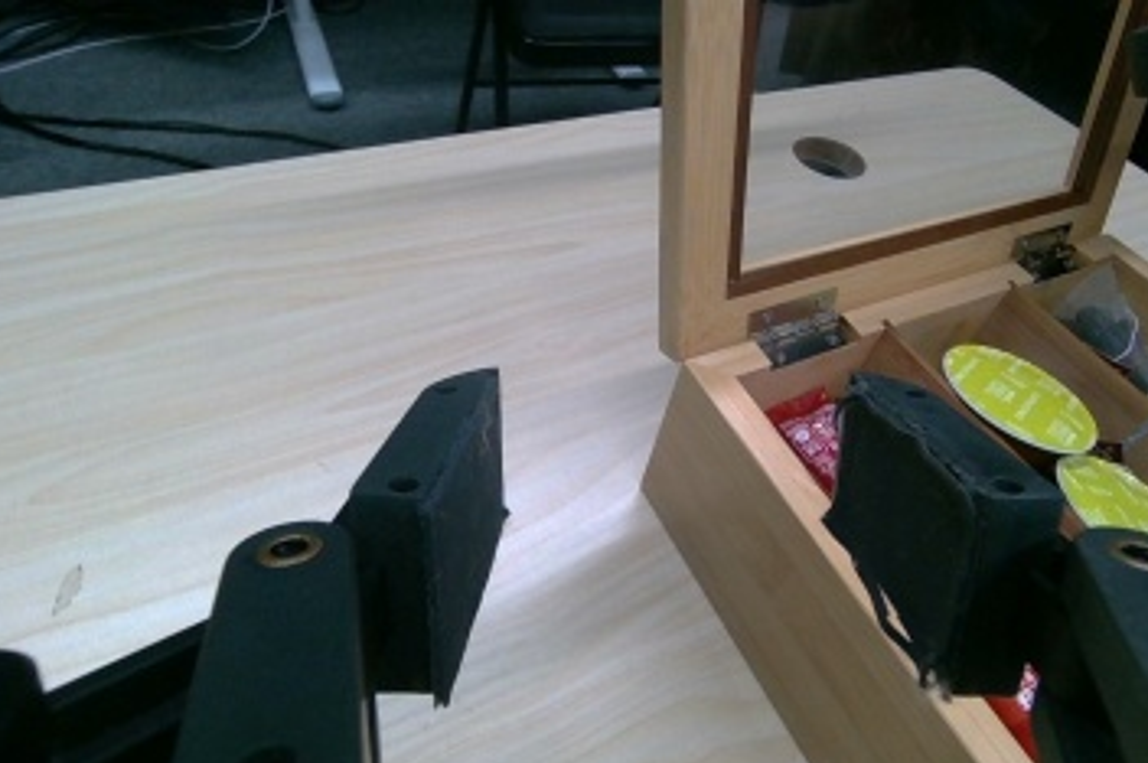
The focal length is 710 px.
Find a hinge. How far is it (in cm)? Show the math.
Pixel: (797, 327)
Edges: (790, 305), (806, 358)
Apparent span = √((806 - 790)² + (358 - 305)²) = 55 px
Actual span ≈ 1.9 cm
Distance = focal length · actual span / apparent span = 710 · 1.9 / 55 = 24.5 cm
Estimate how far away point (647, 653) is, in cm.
23.6
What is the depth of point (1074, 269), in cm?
29.9
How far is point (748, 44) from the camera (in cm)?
18.5
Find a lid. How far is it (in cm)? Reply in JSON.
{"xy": [898, 132], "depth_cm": 24.1}
